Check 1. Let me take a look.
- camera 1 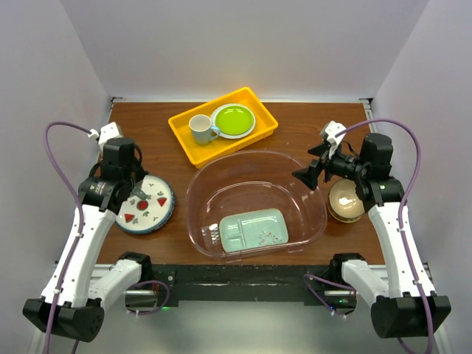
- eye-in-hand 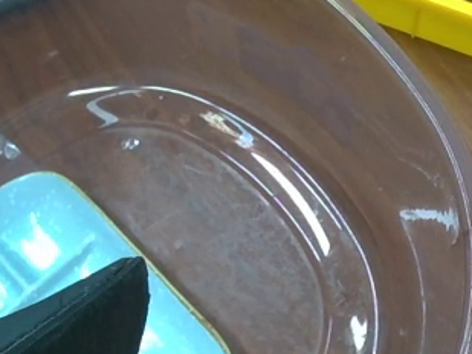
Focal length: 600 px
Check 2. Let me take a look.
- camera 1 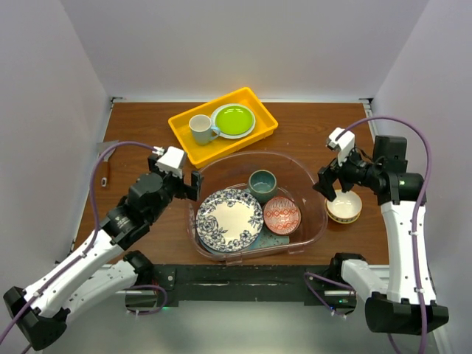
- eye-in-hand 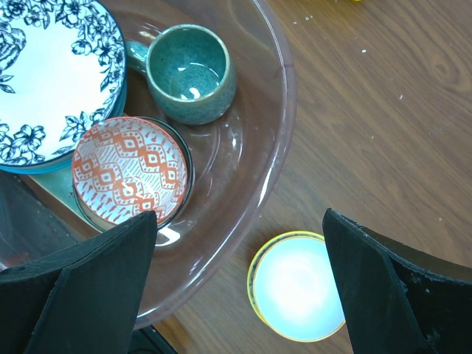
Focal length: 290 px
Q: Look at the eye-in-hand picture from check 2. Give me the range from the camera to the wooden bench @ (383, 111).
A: 41.5 cm
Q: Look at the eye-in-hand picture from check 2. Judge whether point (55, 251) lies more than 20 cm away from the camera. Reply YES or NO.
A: YES
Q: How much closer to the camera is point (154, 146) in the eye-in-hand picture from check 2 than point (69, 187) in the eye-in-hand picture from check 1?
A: 10.6 cm
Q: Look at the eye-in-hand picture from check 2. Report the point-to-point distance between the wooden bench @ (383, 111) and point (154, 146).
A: 32.1 cm
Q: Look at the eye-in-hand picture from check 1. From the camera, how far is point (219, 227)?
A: 43.5 cm
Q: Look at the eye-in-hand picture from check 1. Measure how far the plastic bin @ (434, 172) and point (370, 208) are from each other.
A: 12.7 cm
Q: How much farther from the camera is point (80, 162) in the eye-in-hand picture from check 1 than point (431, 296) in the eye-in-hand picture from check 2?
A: 41.1 cm
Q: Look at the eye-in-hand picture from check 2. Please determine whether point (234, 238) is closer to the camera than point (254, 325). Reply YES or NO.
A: YES
